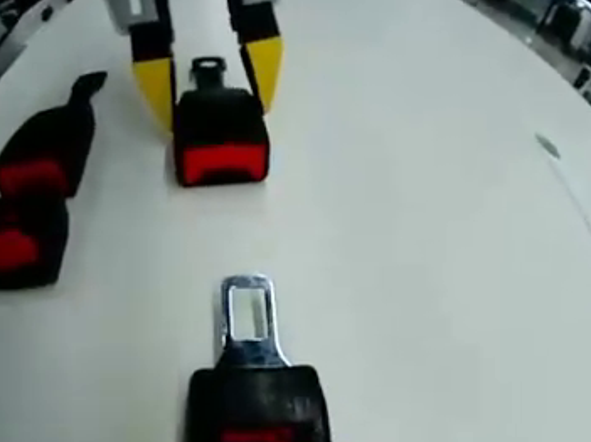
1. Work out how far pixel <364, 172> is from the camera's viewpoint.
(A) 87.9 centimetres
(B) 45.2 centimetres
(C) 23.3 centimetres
(C)
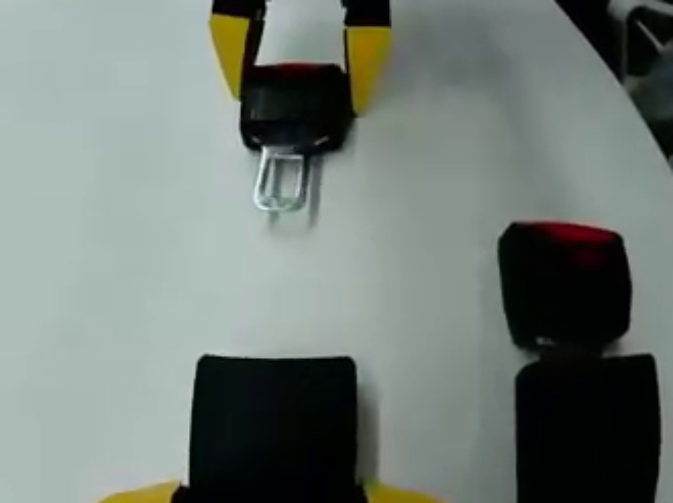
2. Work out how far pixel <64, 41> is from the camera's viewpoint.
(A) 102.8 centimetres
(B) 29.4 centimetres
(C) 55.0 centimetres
(B)
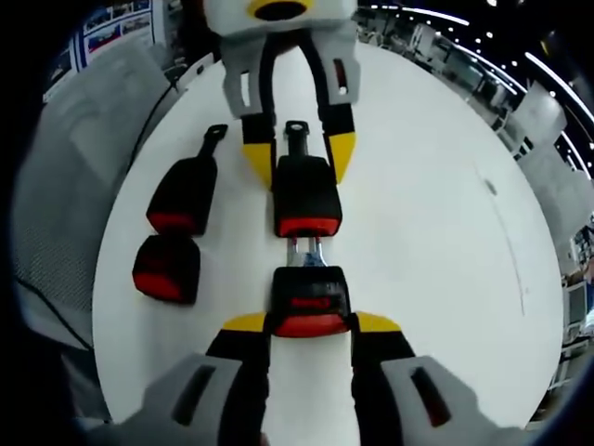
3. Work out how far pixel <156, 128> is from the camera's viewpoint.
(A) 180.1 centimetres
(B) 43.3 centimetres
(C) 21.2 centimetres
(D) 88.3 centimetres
(C)
